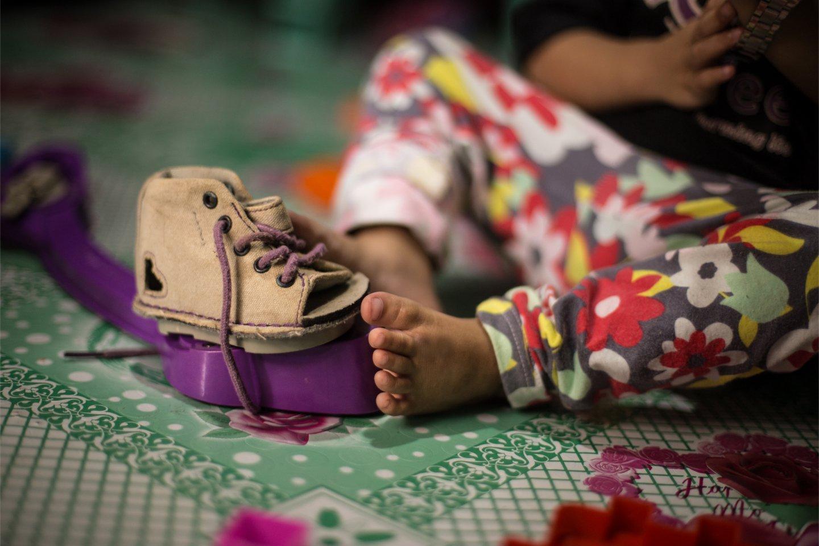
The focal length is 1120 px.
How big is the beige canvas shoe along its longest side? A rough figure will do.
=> Approx. 105 millimetres.
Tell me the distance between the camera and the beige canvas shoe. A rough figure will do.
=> Approx. 482 millimetres.
